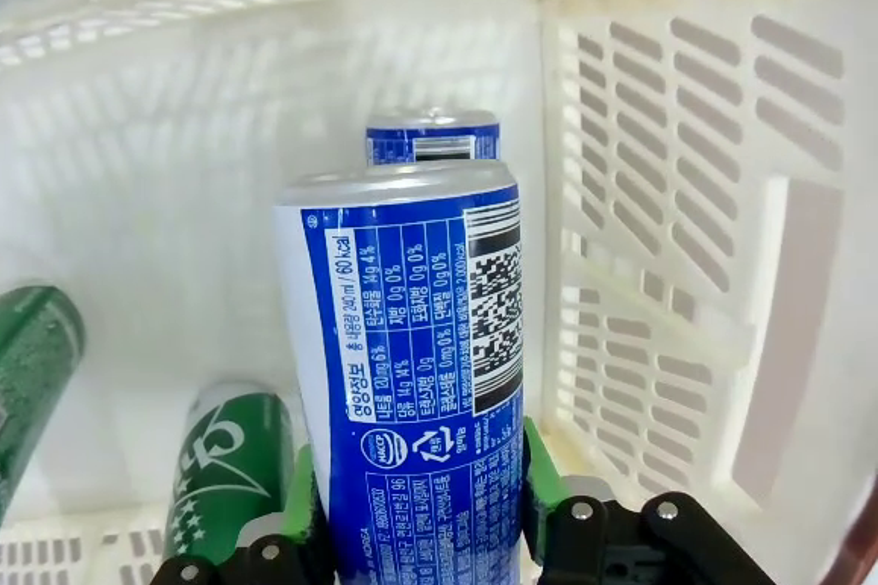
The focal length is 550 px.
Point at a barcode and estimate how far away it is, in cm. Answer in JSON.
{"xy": [492, 228], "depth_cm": 10.0}
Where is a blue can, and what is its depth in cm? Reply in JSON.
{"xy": [401, 137], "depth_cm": 18.6}
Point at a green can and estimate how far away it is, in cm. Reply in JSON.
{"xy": [232, 478], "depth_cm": 19.9}
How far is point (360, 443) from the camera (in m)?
0.11
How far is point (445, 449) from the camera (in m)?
0.11
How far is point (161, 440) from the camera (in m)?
0.26
